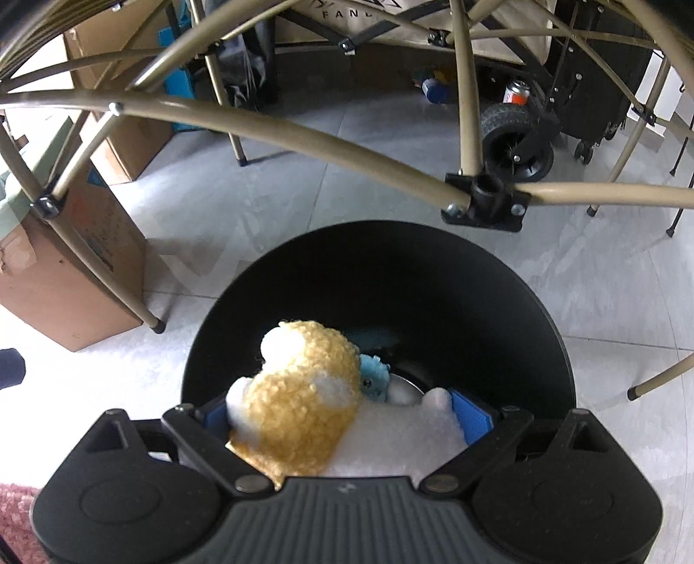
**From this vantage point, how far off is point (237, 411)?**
approximately 4.1 inches

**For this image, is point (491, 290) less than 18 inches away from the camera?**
yes

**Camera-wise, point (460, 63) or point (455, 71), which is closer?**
point (460, 63)

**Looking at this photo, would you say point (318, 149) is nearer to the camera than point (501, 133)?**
yes

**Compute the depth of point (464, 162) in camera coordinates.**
approximately 6.6 inches

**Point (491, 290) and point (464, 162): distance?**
approximately 3.4 inches

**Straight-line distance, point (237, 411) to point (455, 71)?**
approximately 45.2 inches

